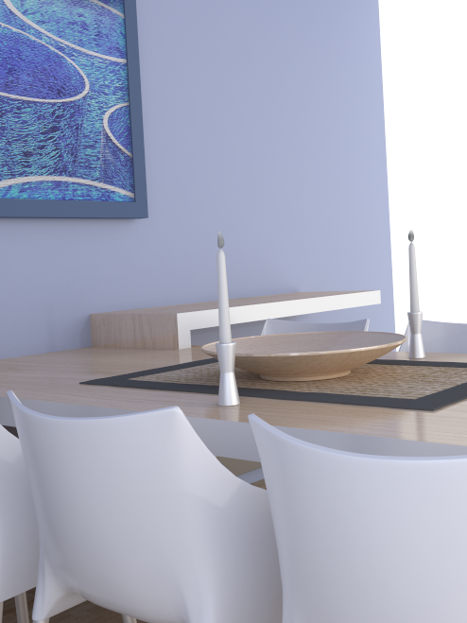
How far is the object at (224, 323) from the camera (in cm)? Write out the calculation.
Opposite edges: (222, 236), (229, 406)
Actual size ≈ 33.9 cm
Apparent size = √((229 - 222)² + (406 - 236)²) = 170 px
Focal length ≈ 840 px
Depth = focal length · actual size / apparent size = 840 · 33.9 / 170 = 167.5 cm
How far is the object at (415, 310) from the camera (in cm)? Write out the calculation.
Opposite edges: (412, 231), (415, 359)
Actual size ≈ 34.7 cm
Apparent size = √((415 - 412)² + (359 - 231)²) = 128 px
Depth = focal length · actual size / apparent size = 840 · 34.7 / 128 = 227.7 cm
